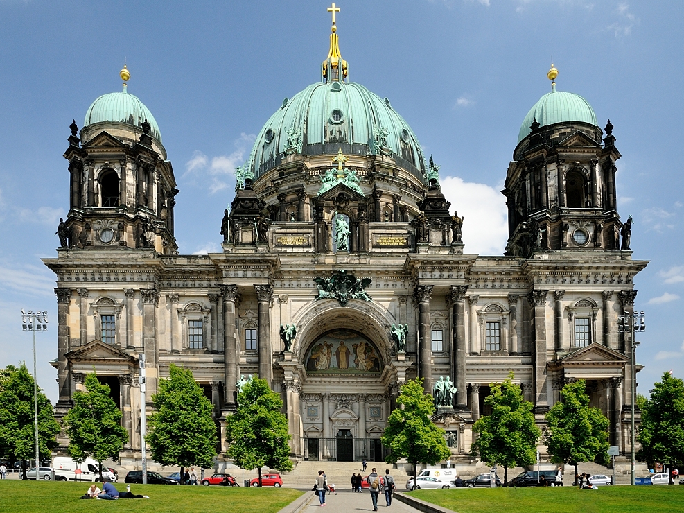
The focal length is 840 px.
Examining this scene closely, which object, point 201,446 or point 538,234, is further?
point 538,234

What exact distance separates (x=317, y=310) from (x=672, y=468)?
28073mm

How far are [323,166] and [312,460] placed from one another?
88.8ft

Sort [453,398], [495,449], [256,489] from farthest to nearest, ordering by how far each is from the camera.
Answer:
1. [453,398]
2. [495,449]
3. [256,489]

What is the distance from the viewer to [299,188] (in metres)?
77.5

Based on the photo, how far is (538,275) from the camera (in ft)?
211

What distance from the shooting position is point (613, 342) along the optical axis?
6381 cm

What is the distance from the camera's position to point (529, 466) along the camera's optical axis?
58.7 metres

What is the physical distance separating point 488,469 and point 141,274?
29.3m

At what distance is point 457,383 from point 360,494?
16772mm

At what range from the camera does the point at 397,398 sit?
198 feet

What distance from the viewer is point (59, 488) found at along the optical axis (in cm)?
3727

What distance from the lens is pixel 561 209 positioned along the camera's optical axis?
6571 cm

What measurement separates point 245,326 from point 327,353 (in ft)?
35.2

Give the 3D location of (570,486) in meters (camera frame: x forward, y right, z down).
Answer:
(49.42, 13.40, 13.51)

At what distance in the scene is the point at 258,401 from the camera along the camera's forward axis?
179ft

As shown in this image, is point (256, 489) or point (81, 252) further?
point (81, 252)

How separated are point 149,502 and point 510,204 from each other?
165ft

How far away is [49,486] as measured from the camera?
38109mm

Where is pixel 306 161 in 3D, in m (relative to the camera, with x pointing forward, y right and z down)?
(79.06, -3.33, -8.96)

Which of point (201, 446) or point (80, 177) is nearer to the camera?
point (201, 446)

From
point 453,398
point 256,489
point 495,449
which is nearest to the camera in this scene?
point 256,489

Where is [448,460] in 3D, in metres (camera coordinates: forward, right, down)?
(58.95, 7.48, 14.31)
